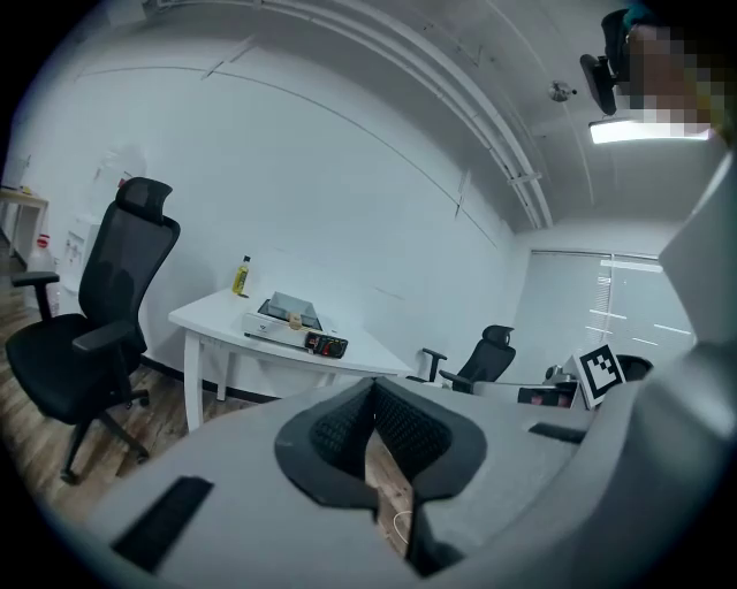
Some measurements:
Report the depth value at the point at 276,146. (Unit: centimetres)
84.5 centimetres

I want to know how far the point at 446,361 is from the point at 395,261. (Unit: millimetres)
1288 millimetres

